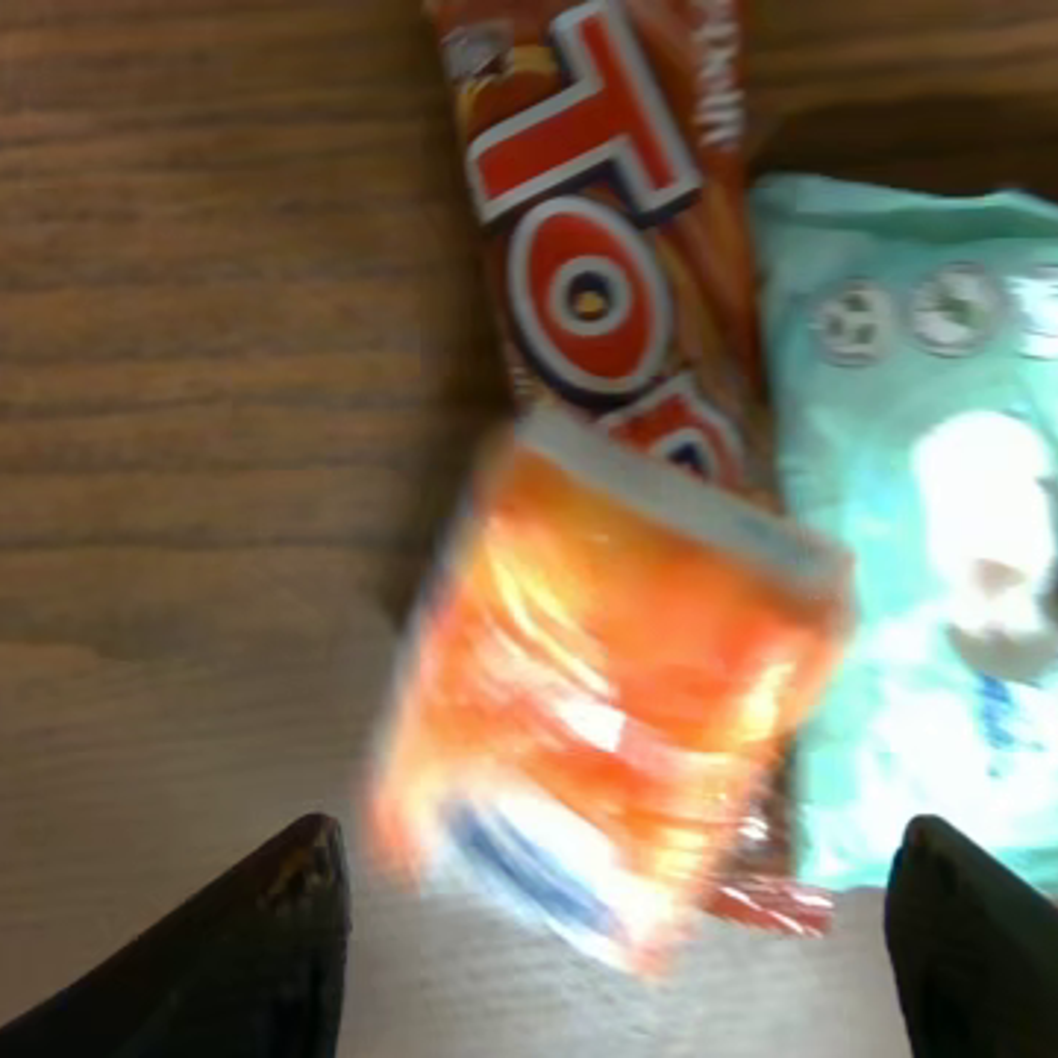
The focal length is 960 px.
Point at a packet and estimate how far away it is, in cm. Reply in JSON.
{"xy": [630, 621], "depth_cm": 11.9}
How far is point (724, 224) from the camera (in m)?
0.15
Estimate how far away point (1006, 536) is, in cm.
14.6
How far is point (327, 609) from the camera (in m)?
0.18
